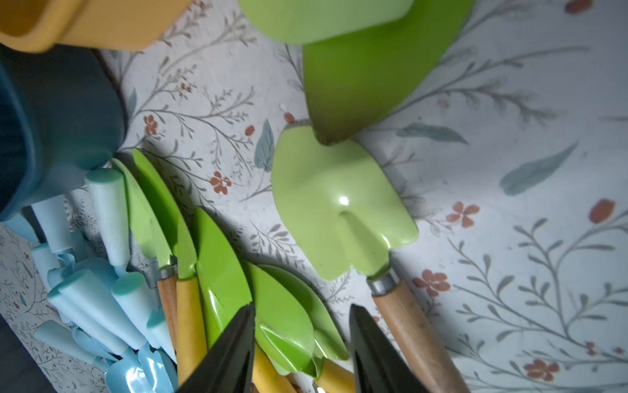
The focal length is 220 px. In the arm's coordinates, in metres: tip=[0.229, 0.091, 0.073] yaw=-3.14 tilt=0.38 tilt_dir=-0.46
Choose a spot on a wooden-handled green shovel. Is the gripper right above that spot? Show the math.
Wooden-handled green shovel: at (339, 210)
Where the gripper would land: (336, 247)
Gap right in the picture ≈ 0.000 m
Gap up in the picture ≈ 0.023 m
Picture right, in the arm's axes = (cos(yaw), sin(yaw)) = (cos(-3.14), sin(-3.14)) = (-1.000, -0.002)
Picture up, in the arm's axes = (-sin(yaw), cos(yaw)) = (0.002, -1.000)
Move = gap right × picture right + gap up × picture up = 0.000 × (-1.000, -0.002) + 0.023 × (0.002, -1.000) = (0.000, -0.023) m
Goal = tip + move = (0.229, 0.091) + (0.000, -0.023) = (0.229, 0.068) m
Length of the move = √(0.000² + (-0.023)²) = 0.023 m
Lined up (within 0.02 m)? 0.023 ≥ 0.02, so no
